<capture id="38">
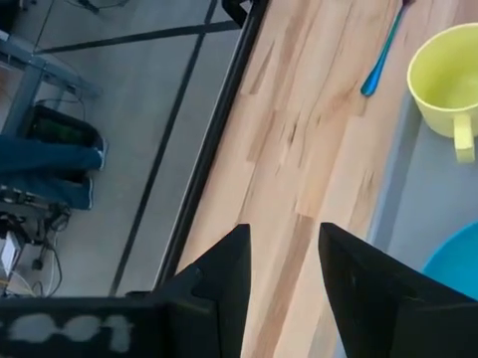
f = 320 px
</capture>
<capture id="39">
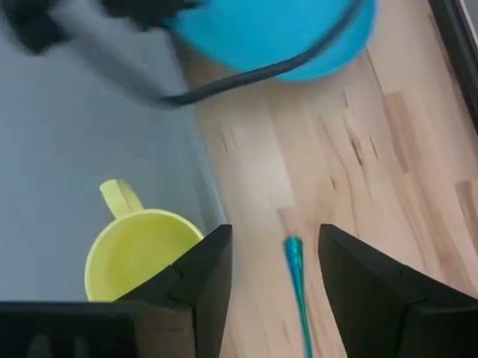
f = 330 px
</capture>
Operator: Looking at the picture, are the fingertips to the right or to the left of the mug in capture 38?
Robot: left
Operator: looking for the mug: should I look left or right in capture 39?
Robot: left
